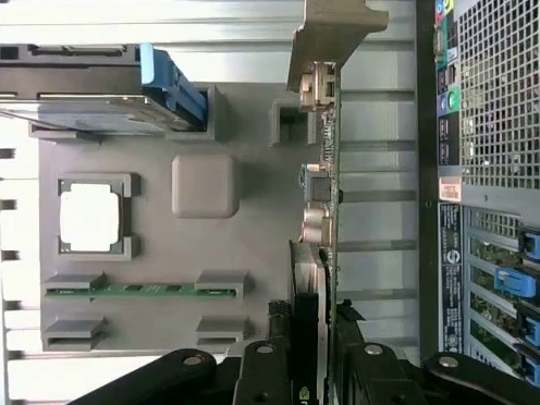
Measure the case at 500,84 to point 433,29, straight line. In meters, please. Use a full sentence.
In the real scene, the case at 500,84 and point 433,29 are separated by 0.105 meters, point to point.

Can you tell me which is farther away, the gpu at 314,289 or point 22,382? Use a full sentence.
Between the gpu at 314,289 and point 22,382, the more distant from the lens is point 22,382.

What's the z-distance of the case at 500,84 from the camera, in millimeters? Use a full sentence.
In camera coordinates, the case at 500,84 has a depth of 228 millimeters.

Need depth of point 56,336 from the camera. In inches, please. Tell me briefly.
Point 56,336 is at a depth of 12.7 inches.

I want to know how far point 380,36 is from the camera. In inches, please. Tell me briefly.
The depth of point 380,36 is 13.0 inches.

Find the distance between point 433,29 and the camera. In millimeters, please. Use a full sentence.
Relative to the camera, point 433,29 sits at a depth of 311 millimeters.

